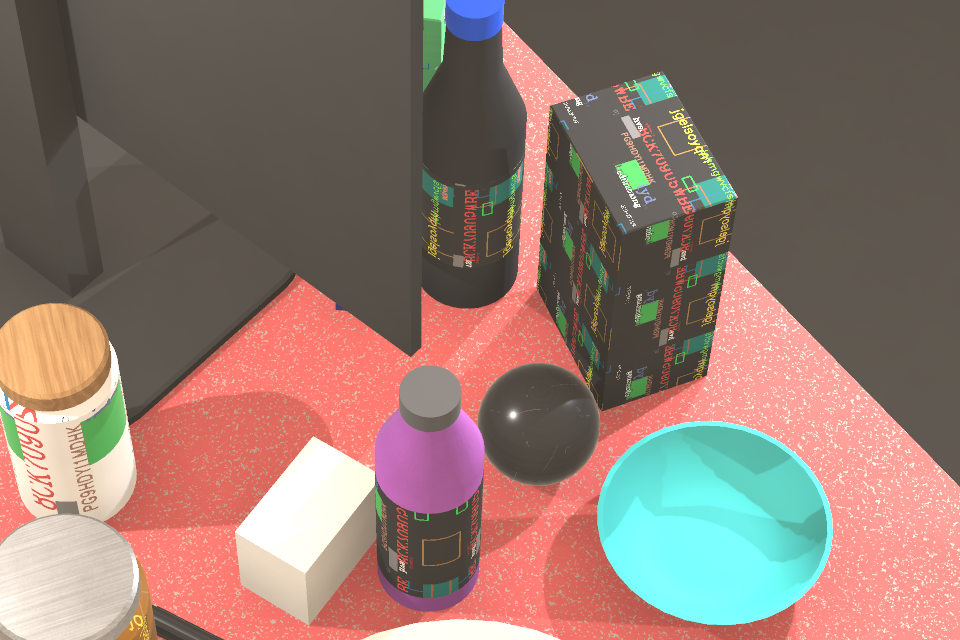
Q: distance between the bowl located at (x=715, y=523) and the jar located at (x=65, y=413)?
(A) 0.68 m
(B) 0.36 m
B

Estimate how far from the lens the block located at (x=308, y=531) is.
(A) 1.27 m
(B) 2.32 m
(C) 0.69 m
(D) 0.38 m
A

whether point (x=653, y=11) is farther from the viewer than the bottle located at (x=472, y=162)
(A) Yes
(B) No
A

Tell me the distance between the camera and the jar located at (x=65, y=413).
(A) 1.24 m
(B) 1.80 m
A

